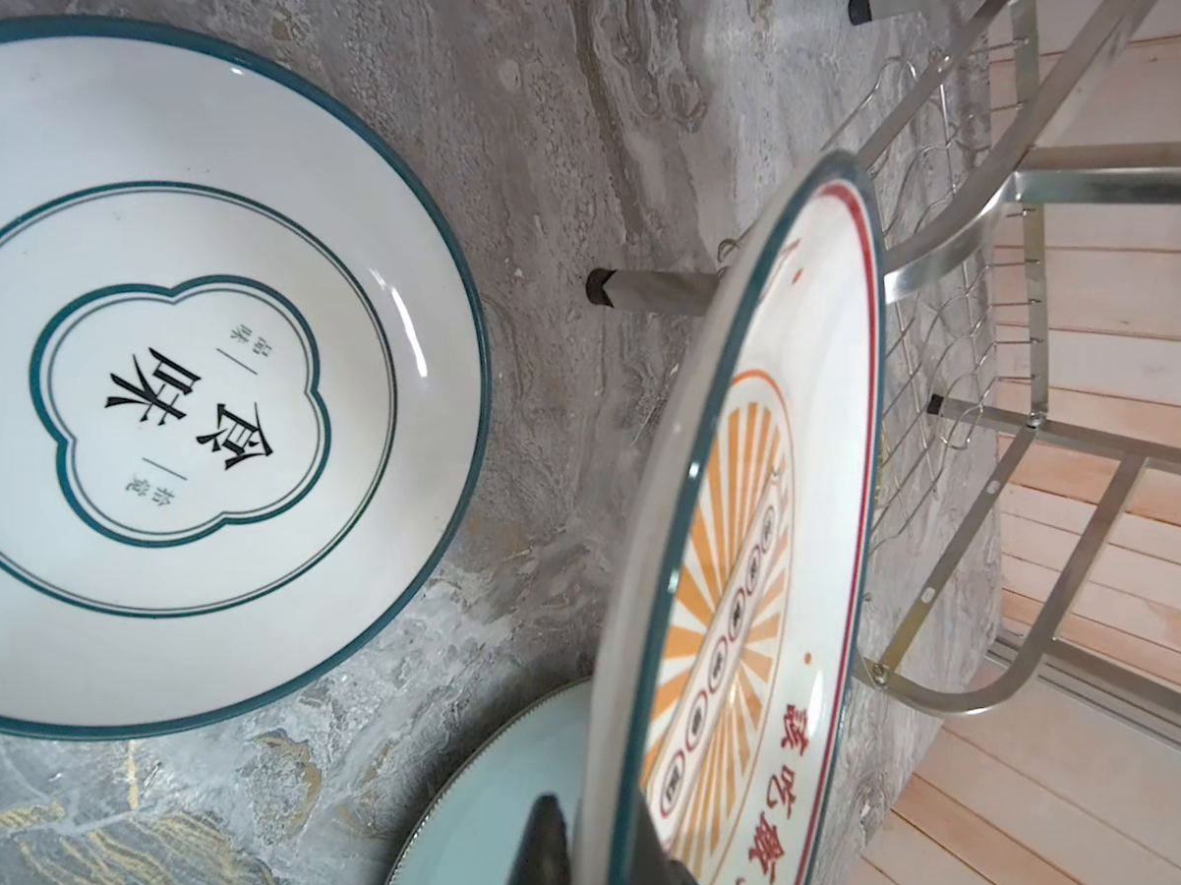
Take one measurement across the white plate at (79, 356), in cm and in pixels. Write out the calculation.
True size ≈ 18.8 cm
Opposite edges: (77, 19), (77, 736)
Size in the image = 736 - 19 = 717 px
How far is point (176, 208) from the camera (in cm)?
19.8
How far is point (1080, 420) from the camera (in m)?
0.645
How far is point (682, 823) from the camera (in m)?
0.148
